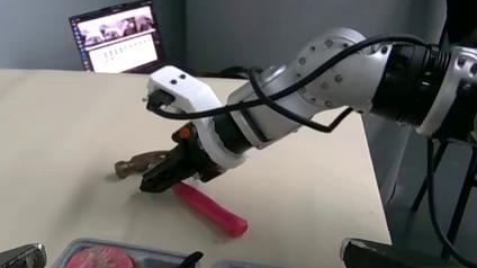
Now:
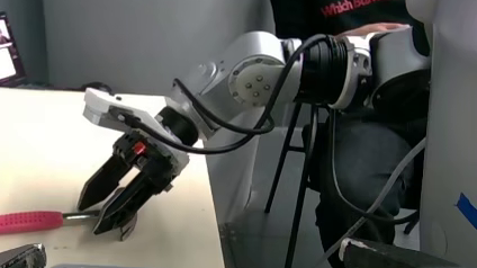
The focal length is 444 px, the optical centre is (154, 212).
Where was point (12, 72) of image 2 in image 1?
[155, 57]
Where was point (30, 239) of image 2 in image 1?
[191, 230]
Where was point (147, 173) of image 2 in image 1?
moved
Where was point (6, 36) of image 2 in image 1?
[150, 22]
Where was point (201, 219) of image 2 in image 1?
[369, 223]
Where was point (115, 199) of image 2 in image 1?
moved
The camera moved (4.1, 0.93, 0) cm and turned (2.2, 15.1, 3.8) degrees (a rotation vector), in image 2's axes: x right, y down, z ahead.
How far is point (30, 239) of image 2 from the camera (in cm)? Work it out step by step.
Same point in image 1: (191, 230)
Lens distortion: small
Corrected for the turn = (191, 230) rotated by (-2.2, -15.1, -3.8) degrees = (75, 249)
Disparity in x = 75 - 30 = 45 px
Pixels from centre = 75 - 154 = -79 px
Depth = (focal length × move right - pixels from centre × move ahead) / disparity = (444 × 4.1 - (-79) × 0) / 45 = (1820.4 - 0) / 45 = 1820.4 / 45 = 40.5 cm
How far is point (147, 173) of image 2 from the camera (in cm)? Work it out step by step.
Same point in image 1: it moved, so can't triangulate
Depth by eye ≈ 39.9 cm
